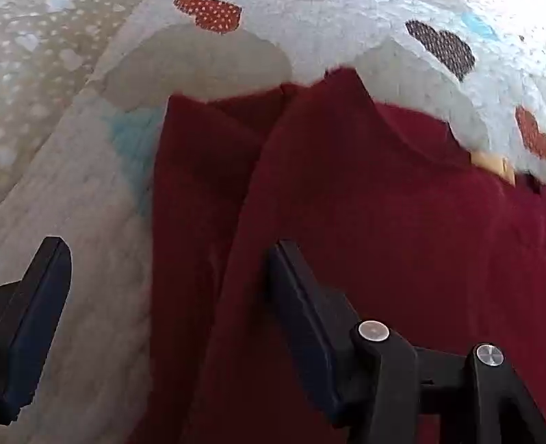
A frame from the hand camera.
how much farther the heart-patterned quilt located at [49, 83] is than pixel [150, 286] (cm) = 2
the dark red knit garment located at [410, 249] distance from the heart-patterned quilt located at [49, 83] (cm) = 18
depth at pixel [142, 373] (cm) = 14
pixel [156, 27] to pixel [150, 286] dist (cm) = 16
pixel [224, 333] distance from pixel [142, 373] (cm) = 4
